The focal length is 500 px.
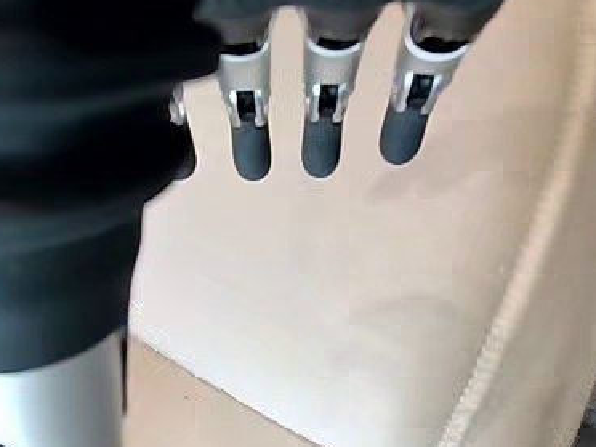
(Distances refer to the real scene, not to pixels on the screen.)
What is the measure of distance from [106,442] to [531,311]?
0.210 meters

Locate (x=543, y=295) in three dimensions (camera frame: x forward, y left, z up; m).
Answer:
(0.238, -0.106, -0.032)

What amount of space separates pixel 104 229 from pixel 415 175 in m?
0.204

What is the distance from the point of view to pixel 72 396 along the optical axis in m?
0.057

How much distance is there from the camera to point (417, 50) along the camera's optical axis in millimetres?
128

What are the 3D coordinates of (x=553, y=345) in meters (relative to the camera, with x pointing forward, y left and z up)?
(0.264, -0.123, -0.060)

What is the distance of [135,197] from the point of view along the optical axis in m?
0.053

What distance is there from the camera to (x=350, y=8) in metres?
0.085

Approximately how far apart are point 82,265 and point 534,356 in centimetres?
24.8

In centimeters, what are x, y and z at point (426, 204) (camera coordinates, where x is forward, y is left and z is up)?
(23.4, -5.5, 0.8)

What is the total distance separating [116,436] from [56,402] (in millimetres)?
15

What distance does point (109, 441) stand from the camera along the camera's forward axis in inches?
2.62

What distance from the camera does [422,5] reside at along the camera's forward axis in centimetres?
8.7

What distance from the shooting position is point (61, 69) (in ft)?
0.140

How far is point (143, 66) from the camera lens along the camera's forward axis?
5.0 centimetres

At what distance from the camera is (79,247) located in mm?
50

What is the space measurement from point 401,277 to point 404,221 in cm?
2.5

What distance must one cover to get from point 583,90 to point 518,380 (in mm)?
129
